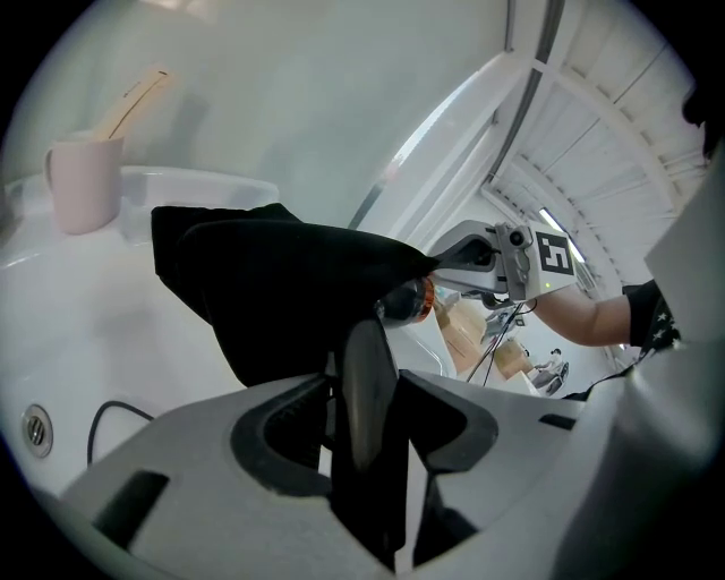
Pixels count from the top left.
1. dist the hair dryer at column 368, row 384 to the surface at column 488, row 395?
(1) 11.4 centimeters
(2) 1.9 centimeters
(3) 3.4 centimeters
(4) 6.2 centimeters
4
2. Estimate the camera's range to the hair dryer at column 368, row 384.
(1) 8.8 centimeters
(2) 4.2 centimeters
1
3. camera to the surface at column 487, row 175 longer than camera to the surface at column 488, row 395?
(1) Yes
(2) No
1
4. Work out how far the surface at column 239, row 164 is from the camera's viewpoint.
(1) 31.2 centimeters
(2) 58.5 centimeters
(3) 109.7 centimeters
1
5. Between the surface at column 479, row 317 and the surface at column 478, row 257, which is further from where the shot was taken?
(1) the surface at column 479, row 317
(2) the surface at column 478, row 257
1
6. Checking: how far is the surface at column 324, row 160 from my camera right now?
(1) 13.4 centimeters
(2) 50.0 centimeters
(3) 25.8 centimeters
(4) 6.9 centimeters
2
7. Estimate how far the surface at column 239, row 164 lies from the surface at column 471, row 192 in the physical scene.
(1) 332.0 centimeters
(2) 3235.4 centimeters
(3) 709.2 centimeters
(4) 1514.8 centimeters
1
